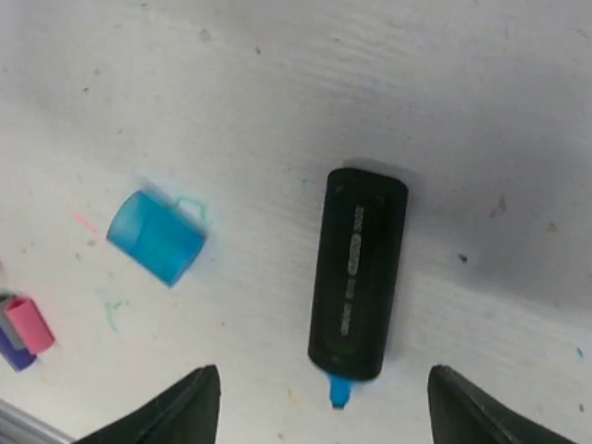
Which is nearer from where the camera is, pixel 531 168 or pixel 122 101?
pixel 531 168

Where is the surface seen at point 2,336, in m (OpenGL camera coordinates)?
(-0.164, -0.064, -0.311)

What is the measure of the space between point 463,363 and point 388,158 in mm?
77

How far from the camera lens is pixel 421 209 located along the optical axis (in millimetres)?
162

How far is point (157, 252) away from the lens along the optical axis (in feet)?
0.677

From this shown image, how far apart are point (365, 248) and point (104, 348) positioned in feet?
0.592

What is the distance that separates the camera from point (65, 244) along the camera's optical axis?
9.90 inches

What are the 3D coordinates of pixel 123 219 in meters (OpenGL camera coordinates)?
(-0.063, 0.001, -0.205)

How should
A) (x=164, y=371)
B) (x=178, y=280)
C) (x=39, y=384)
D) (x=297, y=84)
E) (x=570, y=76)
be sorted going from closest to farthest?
(x=570, y=76)
(x=297, y=84)
(x=178, y=280)
(x=164, y=371)
(x=39, y=384)

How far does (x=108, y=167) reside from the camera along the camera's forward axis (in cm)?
21.3

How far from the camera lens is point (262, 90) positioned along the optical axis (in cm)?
16.6

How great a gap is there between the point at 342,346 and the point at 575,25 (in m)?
0.115

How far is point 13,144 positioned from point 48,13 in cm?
6.6

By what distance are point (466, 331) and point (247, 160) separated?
0.298ft

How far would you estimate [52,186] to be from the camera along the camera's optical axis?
234 mm

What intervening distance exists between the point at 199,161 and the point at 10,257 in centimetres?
14.4

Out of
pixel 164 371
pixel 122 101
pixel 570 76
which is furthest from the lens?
pixel 164 371

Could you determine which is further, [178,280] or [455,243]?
[178,280]

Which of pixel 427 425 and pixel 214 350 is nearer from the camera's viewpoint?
pixel 427 425

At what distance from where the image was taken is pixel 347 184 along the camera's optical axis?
157mm

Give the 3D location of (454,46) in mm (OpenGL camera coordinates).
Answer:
(39, 43, -136)

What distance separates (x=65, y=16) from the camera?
186 mm

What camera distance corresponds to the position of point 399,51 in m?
0.142
